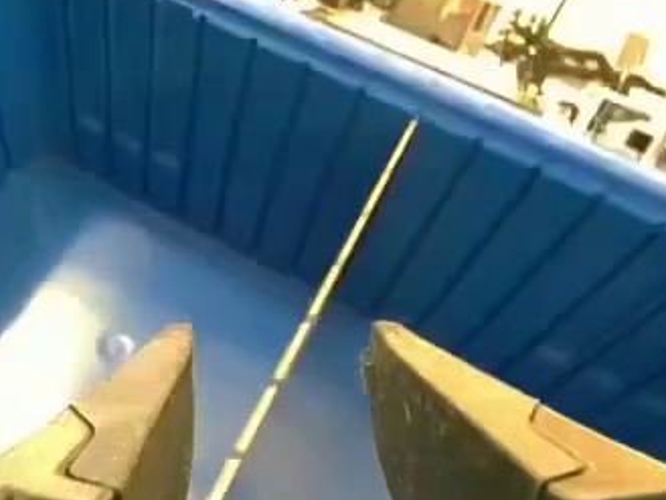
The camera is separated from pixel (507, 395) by 8 centimetres.
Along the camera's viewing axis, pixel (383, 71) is 30 centimetres out.
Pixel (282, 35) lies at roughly 30 centimetres from the camera.
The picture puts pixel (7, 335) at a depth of 31 centimetres.
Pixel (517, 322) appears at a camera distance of 36 centimetres.
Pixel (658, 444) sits 37 centimetres from the camera.
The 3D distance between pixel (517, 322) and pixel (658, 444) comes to 10 centimetres.
